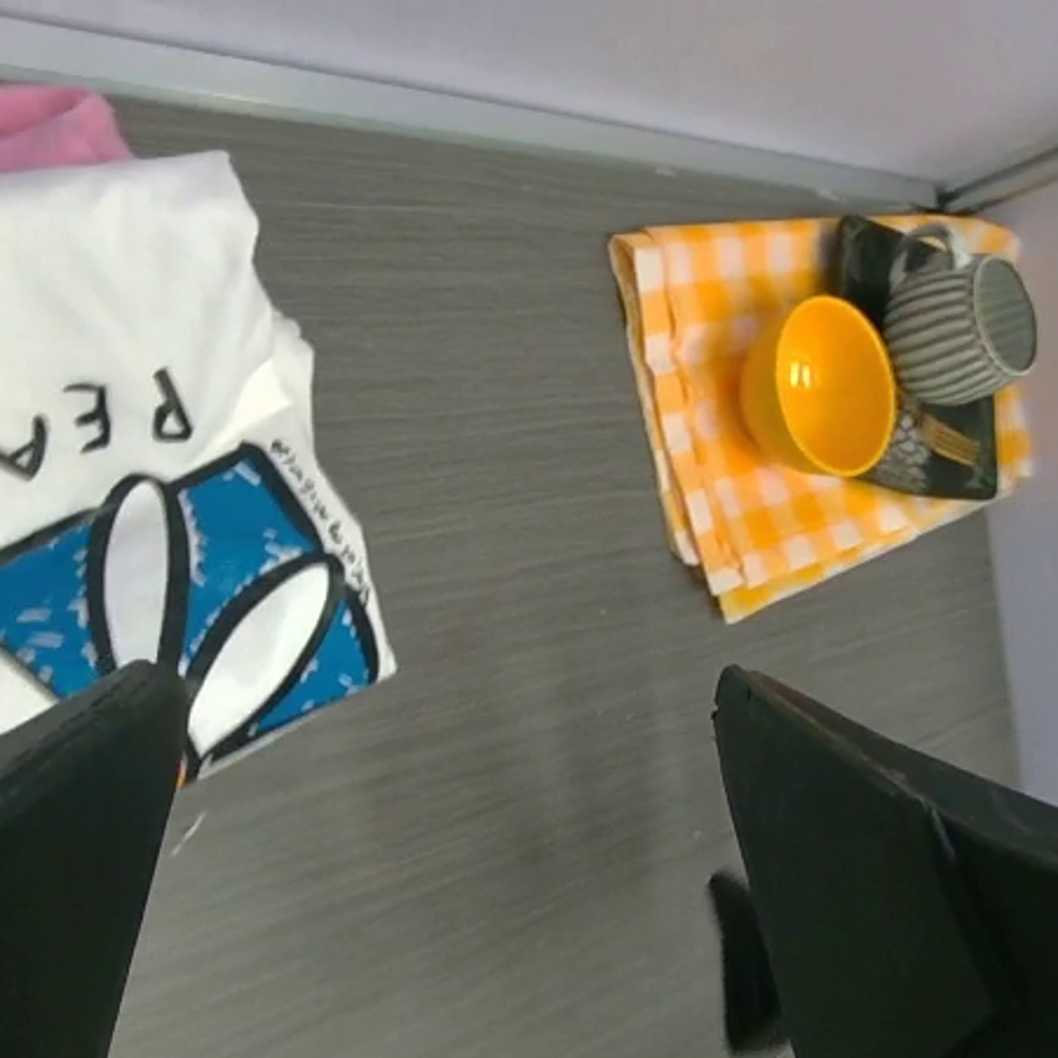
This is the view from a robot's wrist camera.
Which side of the image would the grey cup move toward on its way to the orange-and-white checked cloth at (765, 529), the left or the right?
left
width of the grey cup less than 6 cm? Reply YES or NO.
NO
Compared to the grey cup, which way vertically is the orange-and-white checked cloth at (765, 529) in the image, down or up?
down
